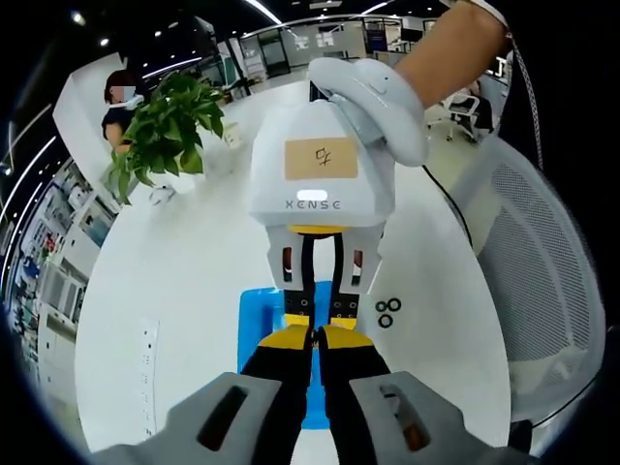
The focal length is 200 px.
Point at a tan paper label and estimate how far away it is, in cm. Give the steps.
Pixel: (311, 159)
Edges: (285, 160), (357, 157)
Apparent span = √((357 - 285)² + (160 - 157)²) = 72 px
True span ≈ 2.5 cm
Distance = focal length × true span / apparent span = 200 × 2.5 / 72 = 6.9 cm
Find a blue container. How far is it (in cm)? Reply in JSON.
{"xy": [262, 307], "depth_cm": 26.3}
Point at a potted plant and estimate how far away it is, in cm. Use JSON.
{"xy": [162, 131], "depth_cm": 31.0}
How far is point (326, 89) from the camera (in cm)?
7.0
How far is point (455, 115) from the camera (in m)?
1.540
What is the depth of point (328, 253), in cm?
31.2
